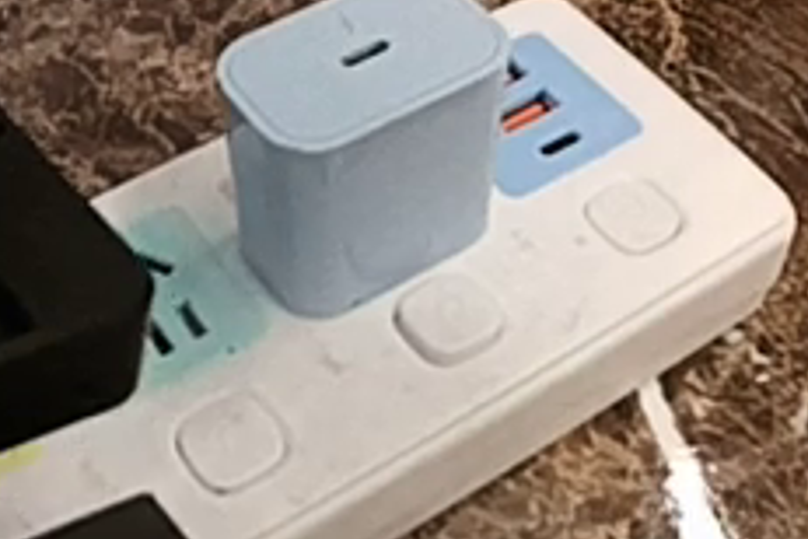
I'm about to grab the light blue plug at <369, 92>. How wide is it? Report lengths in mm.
Around 44 millimeters, I'd say.
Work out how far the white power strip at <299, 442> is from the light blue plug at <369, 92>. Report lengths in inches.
Just about 2.2 inches.
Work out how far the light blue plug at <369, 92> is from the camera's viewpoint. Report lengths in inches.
Close to 6.7 inches.
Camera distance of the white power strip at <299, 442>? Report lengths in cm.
Around 18.7 centimeters.
